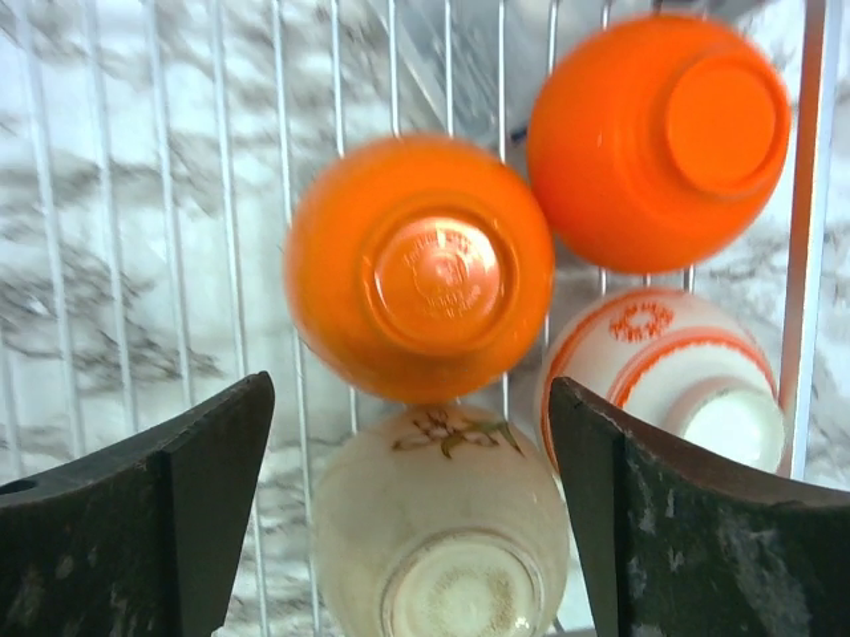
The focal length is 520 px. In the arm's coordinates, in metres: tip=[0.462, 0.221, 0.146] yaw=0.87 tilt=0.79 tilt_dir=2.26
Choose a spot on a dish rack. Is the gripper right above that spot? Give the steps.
Dish rack: at (473, 106)
Going straight down, the gripper lands at: (395, 368)
Error right in the image: about 0.053 m
Error up in the image: about 0.118 m
Image right, in the arm's axes = (cos(yaw), sin(yaw)) = (cos(0.87), sin(0.87)) = (0.645, 0.764)
Image up, in the arm's axes = (-sin(yaw), cos(yaw)) = (-0.764, 0.645)
Move = error right * image right + error up * image up = 0.053 * (0.645, 0.764) + 0.118 * (-0.764, 0.645) = (-0.056, 0.117) m
Goal = tip + move = (0.462, 0.221) + (-0.056, 0.117) = (0.406, 0.338) m
Distance to move = sqrt((-0.056)^2 + 0.117^2) = 0.130 m
Lined up (within 0.02 m)? 0.130 >= 0.02, so no
